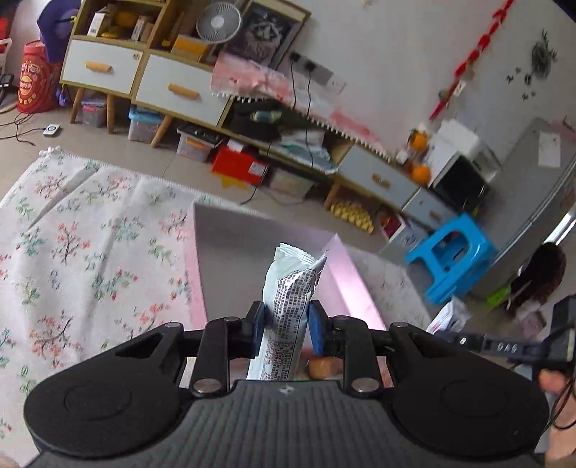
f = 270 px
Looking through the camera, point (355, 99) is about 130.8 cm away.
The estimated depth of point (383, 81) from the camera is 124.3 cm.
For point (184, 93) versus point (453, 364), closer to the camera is point (453, 364).
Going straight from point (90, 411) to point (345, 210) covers 158.0 cm.
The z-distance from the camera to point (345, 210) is 154.8 cm.
